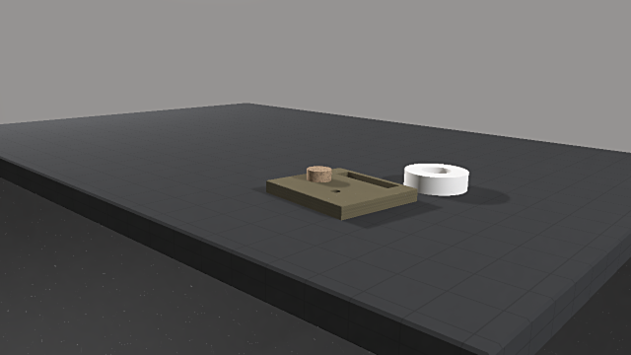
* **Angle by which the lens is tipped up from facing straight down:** 76°
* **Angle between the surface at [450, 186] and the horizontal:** 90°
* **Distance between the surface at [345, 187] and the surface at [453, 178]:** 11.4 centimetres
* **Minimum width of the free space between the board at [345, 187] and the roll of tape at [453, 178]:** 2.5 centimetres
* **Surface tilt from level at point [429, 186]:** 90°
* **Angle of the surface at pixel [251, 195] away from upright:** 90°
